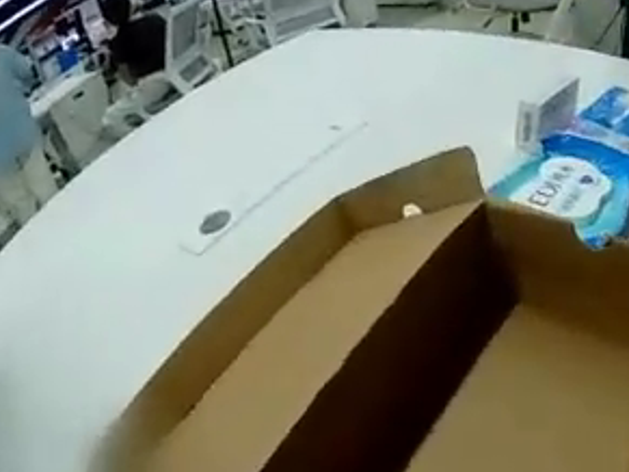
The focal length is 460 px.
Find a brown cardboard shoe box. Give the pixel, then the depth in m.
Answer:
(470, 442), 0.244 m

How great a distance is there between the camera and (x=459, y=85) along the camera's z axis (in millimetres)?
659

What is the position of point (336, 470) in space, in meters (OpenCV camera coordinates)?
(0.006, 0.124, 0.223)

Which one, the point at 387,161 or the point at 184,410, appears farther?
the point at 387,161

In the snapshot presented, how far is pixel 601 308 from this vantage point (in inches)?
9.97

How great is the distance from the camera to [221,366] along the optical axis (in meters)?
0.337

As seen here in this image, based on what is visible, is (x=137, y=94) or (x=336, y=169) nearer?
(x=336, y=169)

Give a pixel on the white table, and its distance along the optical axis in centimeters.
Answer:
(167, 150), 78.8 centimeters

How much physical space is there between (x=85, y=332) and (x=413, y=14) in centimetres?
430.1

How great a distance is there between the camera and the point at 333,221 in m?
0.406

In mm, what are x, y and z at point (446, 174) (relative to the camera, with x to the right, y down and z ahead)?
(89, -44, 308)

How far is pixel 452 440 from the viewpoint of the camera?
0.816 ft

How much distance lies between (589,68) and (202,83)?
239.8 centimetres

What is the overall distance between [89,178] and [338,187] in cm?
61.1

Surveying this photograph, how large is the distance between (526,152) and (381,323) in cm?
34.1

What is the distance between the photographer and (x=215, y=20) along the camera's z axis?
3.577 meters

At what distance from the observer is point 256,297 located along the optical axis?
0.361 meters

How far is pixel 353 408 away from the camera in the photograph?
8.97 inches

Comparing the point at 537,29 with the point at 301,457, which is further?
the point at 537,29
